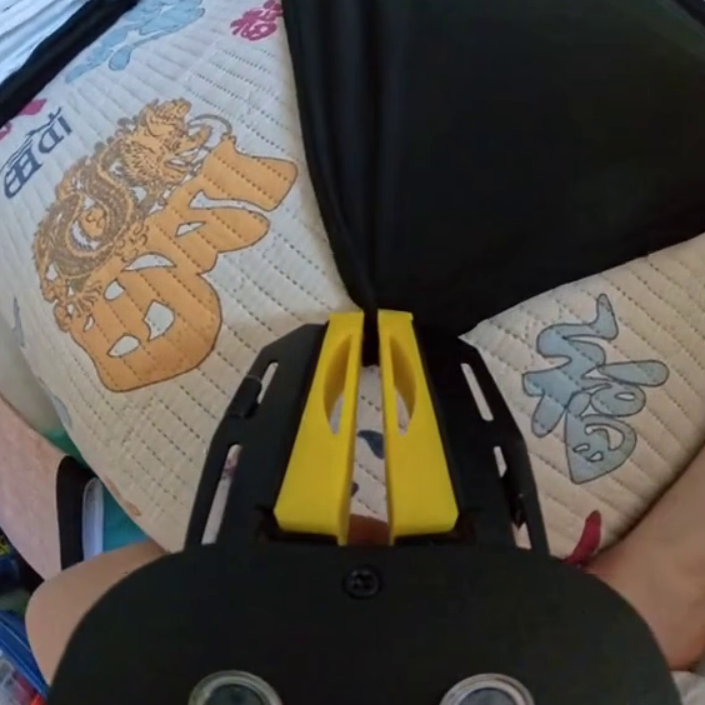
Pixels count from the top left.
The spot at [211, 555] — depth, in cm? 5.4
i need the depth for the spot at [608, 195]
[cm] 14.1
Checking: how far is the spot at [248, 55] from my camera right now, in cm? 17.3
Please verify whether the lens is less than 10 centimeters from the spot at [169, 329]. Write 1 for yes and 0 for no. 0
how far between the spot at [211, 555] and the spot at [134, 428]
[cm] 14.2
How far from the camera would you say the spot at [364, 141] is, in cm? 15.5
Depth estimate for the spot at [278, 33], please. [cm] 17.1
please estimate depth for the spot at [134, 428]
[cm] 16.4
